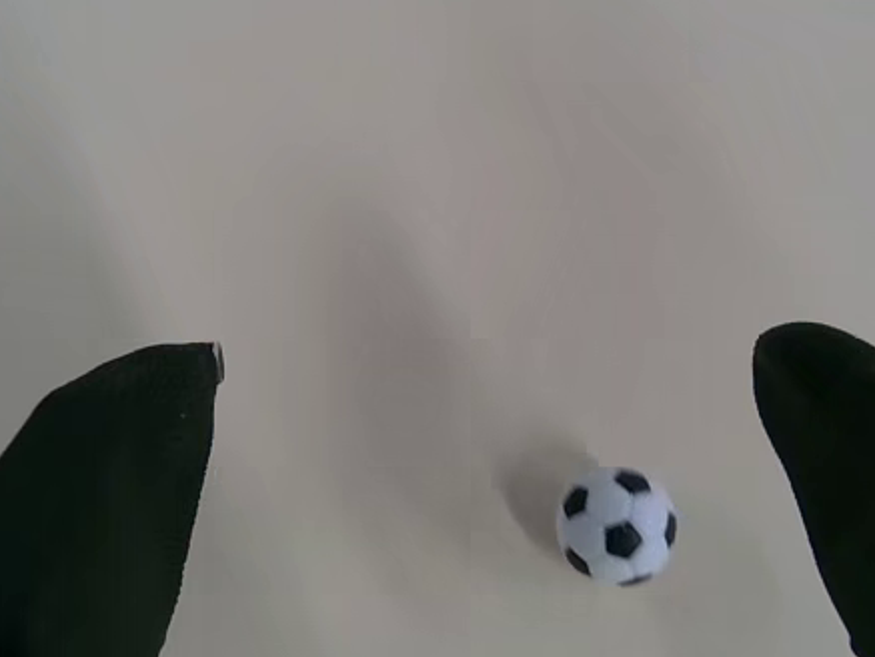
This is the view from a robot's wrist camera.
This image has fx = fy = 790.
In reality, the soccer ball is 0.022 m wide.
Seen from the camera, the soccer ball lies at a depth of 0.150 m.
